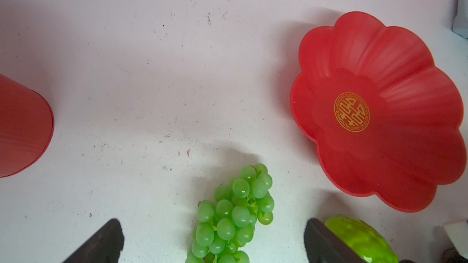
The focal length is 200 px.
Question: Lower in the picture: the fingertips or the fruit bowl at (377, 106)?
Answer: The fingertips

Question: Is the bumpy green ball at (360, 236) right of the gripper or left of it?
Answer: Right

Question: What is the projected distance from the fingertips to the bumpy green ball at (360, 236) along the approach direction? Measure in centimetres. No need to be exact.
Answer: 8 centimetres

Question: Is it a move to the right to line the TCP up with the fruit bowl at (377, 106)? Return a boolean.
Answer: True

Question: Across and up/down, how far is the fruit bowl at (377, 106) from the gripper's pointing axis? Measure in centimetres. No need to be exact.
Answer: Right 27 centimetres, down 4 centimetres

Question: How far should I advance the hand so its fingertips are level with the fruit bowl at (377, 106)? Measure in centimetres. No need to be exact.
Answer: 23 centimetres

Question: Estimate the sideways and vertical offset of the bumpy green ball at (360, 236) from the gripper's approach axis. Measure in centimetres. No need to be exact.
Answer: Right 16 centimetres, down 12 centimetres

